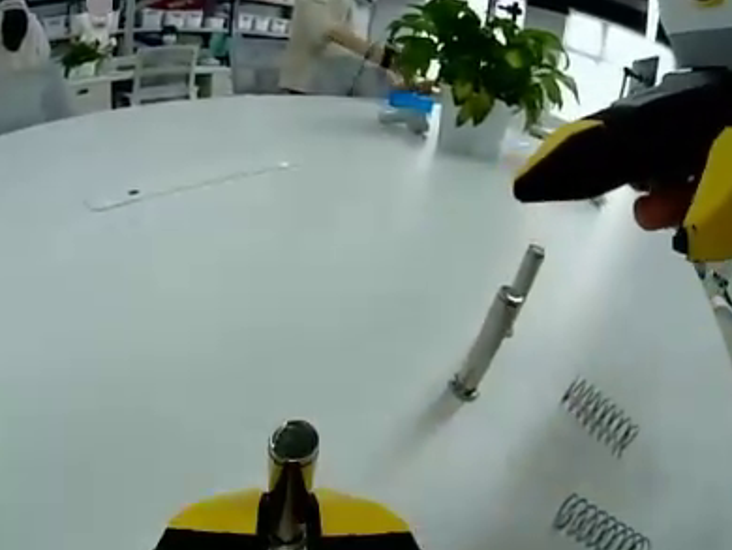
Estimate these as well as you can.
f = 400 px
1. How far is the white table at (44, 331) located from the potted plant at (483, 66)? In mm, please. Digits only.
760
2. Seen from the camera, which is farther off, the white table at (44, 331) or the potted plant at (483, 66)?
potted plant
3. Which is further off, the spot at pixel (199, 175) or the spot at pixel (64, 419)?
spot at pixel (199, 175)
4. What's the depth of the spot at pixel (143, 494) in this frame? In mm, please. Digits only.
108
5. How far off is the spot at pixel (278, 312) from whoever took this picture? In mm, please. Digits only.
216
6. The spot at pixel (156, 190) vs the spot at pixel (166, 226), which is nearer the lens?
spot at pixel (166, 226)
